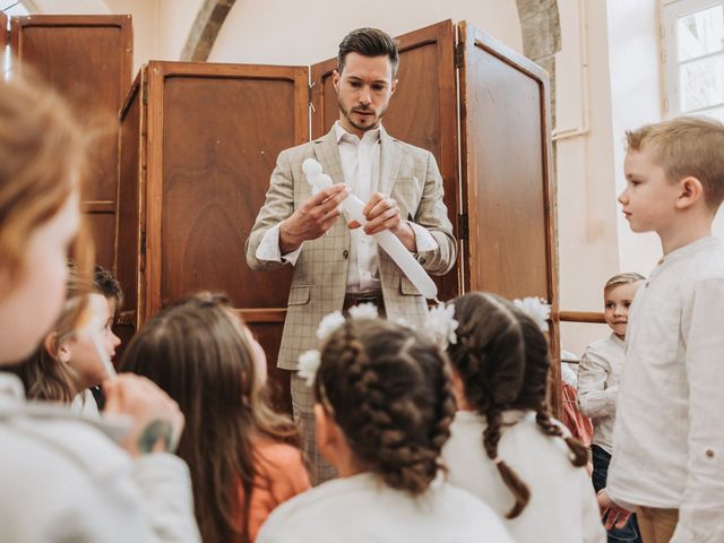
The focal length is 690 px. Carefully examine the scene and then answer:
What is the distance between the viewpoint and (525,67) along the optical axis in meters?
2.64

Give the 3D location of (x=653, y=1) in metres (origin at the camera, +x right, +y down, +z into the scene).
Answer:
(1.74, -1.61, 4.14)

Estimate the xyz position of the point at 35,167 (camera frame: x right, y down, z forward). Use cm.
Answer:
(-26, -8, 56)

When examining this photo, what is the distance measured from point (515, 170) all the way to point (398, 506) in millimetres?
1881

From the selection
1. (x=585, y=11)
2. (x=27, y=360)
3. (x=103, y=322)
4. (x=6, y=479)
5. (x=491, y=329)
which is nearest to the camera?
(x=6, y=479)

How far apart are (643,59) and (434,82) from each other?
89.1 inches

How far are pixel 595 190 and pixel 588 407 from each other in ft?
5.86

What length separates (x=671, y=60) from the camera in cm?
416

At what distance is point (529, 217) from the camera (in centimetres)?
261

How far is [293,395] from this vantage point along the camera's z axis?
77.2 inches

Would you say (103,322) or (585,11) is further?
(585,11)

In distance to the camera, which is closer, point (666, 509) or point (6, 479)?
point (6, 479)

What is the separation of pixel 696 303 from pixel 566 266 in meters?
2.71

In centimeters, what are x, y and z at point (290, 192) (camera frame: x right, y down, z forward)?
(-21, -23, 205)

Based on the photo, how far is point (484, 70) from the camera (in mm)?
2420

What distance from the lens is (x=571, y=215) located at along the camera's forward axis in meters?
3.95

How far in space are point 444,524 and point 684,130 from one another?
1.07m

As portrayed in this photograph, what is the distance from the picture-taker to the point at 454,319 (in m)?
1.31

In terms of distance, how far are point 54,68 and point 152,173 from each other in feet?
3.83

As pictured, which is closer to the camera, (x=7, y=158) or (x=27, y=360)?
(x=7, y=158)

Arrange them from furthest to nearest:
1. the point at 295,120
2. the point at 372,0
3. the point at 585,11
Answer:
the point at 372,0 → the point at 585,11 → the point at 295,120

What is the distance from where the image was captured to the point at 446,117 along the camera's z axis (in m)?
2.35

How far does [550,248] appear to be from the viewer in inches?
105
